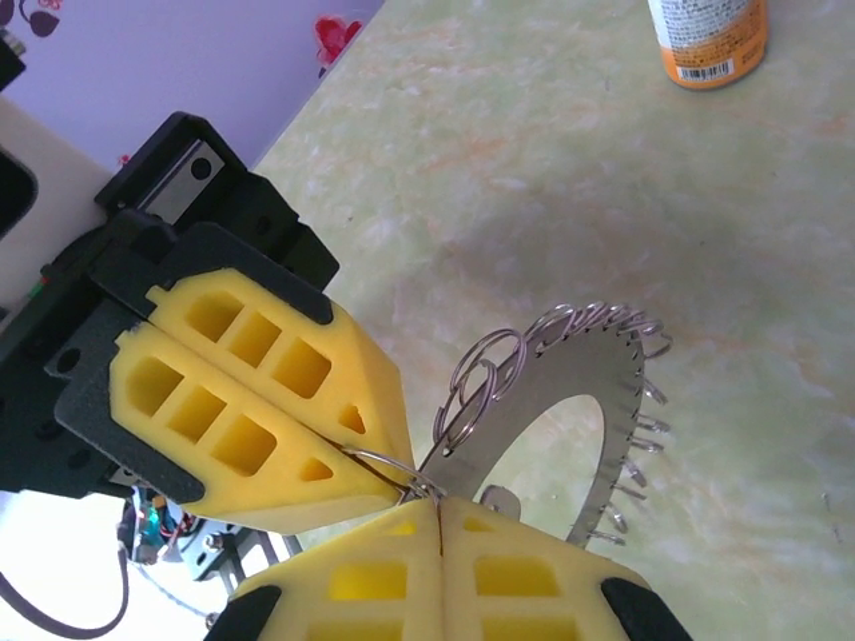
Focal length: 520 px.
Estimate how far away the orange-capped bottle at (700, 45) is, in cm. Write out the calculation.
Real size ≈ 5.4 cm
Endpoints: (660, 45), (766, 45)
Size in pixels = 766 - 660 = 106 px
Distance = focal length · real size / size in pixels = 520 · 5.4 / 106 = 26.5 cm
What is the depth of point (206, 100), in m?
0.58
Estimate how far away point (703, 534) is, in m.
0.22
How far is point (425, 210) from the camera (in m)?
0.39
